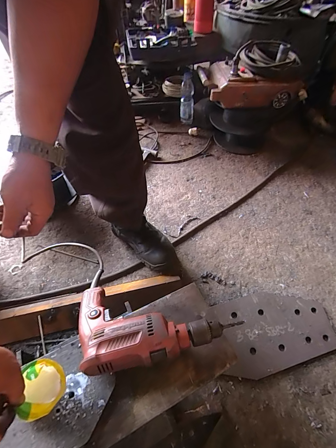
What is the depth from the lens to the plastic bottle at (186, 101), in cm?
123.2
